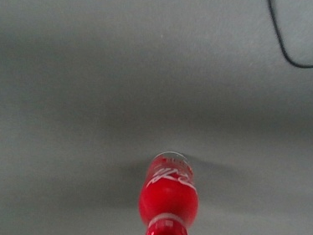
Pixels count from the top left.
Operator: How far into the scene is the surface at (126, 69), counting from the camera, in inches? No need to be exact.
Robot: 15 inches
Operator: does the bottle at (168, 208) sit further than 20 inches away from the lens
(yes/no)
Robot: no
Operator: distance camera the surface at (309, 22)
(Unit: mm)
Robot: 359 millimetres
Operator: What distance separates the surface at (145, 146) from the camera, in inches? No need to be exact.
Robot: 15 inches
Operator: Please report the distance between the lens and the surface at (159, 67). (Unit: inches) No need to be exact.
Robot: 15 inches
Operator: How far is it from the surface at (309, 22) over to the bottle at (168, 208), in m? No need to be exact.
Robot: 0.27 metres
